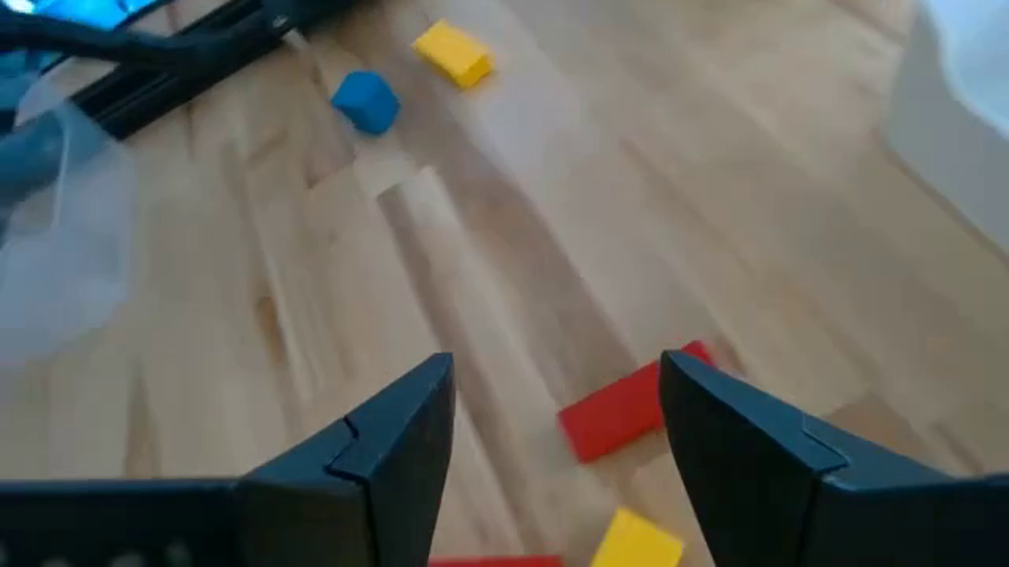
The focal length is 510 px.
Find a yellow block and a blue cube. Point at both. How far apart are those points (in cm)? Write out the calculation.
Yellow block: pixel (461, 55), depth: about 36.6 cm
Blue cube: pixel (366, 101), depth: about 35.2 cm
Difference across the image: about 7.4 cm
Depth difference = 36.6 - 35.2 = 1.4 cm
Total distance = sqrt(difference across the image^2 + depth difference^2) = sqrt(7.4^2 + 1.4^2) = 7.5 cm
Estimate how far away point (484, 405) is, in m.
0.267
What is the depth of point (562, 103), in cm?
34.0
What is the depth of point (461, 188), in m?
0.332
